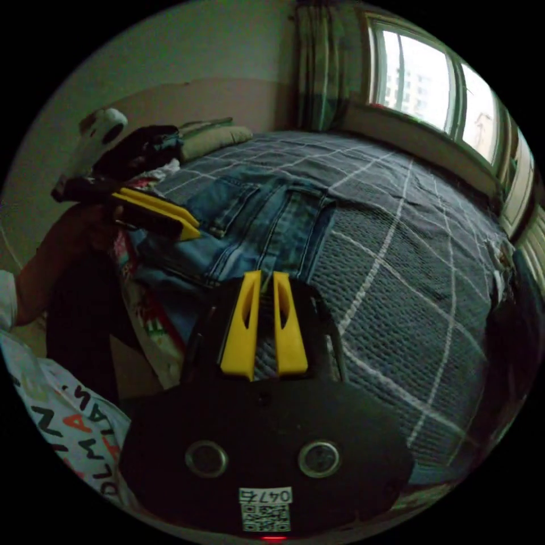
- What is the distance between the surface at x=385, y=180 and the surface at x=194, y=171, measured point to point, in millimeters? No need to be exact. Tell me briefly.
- Looks like 956mm.
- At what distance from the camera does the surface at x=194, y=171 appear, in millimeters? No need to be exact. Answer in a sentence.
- The camera is 641mm from the surface at x=194, y=171.
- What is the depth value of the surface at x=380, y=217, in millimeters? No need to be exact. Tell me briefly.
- Depth: 400mm.
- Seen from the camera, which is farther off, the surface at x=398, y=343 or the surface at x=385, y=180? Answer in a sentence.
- It's the surface at x=385, y=180.
